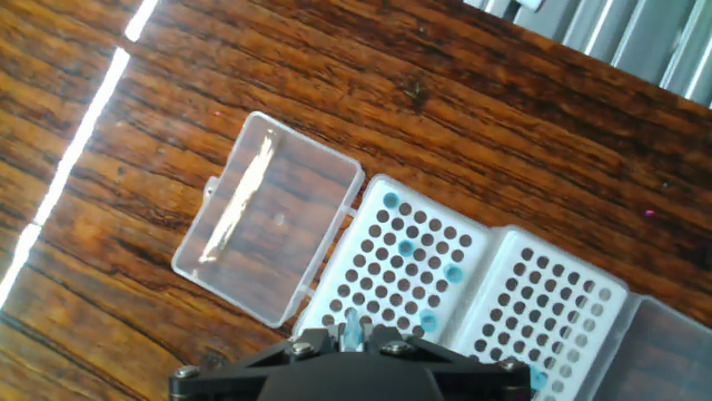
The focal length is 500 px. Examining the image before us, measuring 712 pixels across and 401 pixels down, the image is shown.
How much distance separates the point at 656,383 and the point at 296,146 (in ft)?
1.01

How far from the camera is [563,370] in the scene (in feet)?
1.01

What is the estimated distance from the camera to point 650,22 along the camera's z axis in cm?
36.9

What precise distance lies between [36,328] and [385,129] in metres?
0.30

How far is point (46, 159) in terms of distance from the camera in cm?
37.7

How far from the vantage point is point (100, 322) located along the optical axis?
373mm

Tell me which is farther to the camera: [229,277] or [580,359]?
[229,277]

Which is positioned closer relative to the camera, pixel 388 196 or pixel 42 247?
pixel 388 196

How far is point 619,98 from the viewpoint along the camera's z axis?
367 mm

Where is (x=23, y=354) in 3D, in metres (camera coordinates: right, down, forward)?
(-0.248, 0.117, 0.373)

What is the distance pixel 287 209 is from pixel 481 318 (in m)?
0.15

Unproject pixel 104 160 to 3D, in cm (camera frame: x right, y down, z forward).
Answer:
(-19.0, -2.6, 37.6)

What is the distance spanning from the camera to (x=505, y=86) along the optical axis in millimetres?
370

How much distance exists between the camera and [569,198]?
1.202ft

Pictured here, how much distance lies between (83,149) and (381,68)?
0.23 metres

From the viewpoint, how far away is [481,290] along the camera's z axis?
1.027 feet

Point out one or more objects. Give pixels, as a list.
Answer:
- clear lid (266,217)
